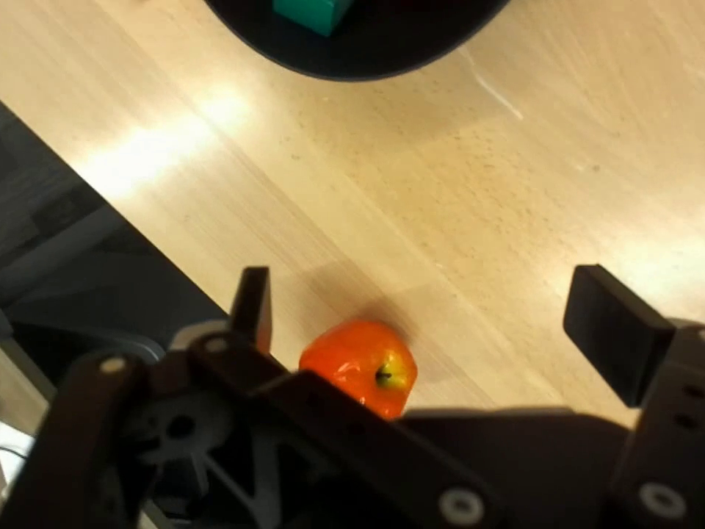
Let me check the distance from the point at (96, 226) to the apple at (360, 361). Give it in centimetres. They're about 108.4 centimetres apart.
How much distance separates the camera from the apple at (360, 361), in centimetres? 34.1 centimetres from the camera.
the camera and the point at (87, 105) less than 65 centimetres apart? Yep
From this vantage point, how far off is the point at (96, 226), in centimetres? The camera is 123.2 centimetres from the point at (96, 226).
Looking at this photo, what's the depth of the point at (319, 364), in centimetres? About 34.5 centimetres.
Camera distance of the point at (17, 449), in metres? Somewhere near 1.015 metres.
